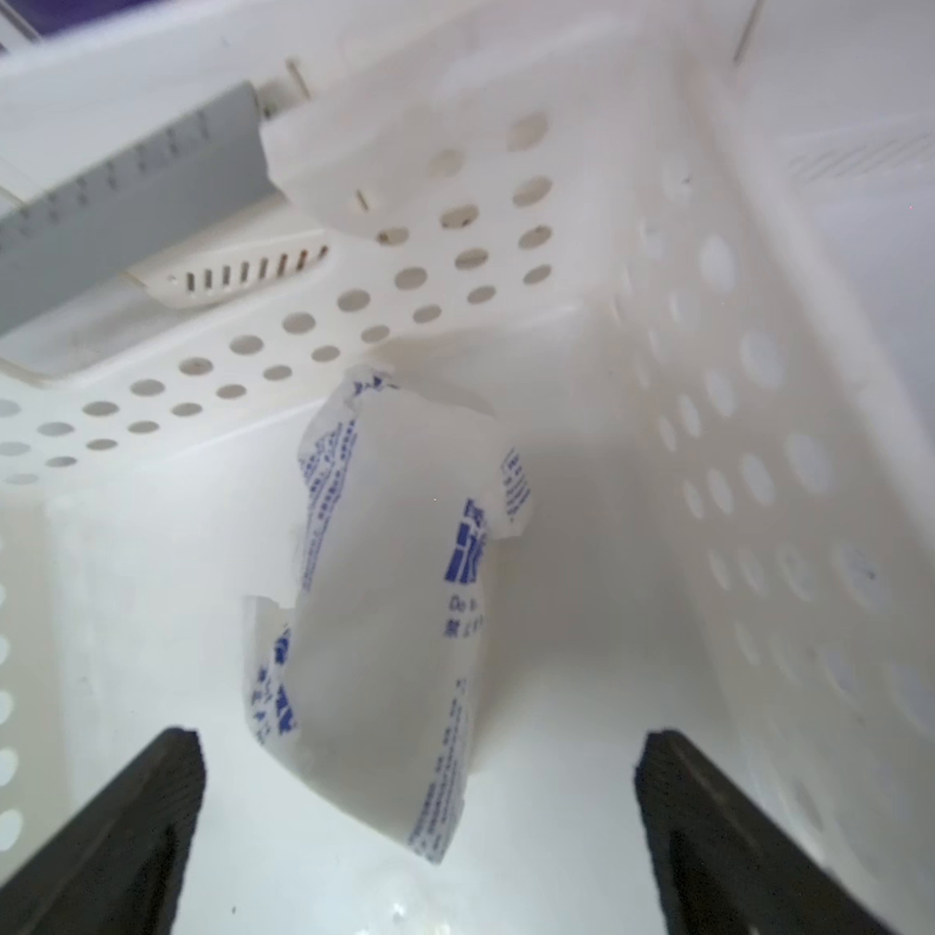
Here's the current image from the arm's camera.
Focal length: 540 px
Q: Would the gripper's fingertips pass the ice pack located at (384, 606) on a forward move of 5 cm?
A: Yes
Q: For the grey handle located at (85, 240) to end up at the ice pack located at (384, 606), does it shift right or left?
A: right
Q: For reaching the ice pack located at (384, 606), does the grey handle located at (85, 240) go up or down in the picture?
A: down
Q: Does a forward move of 8 cm leave the gripper's fingertips short of the grey handle located at (85, 240)?
A: No
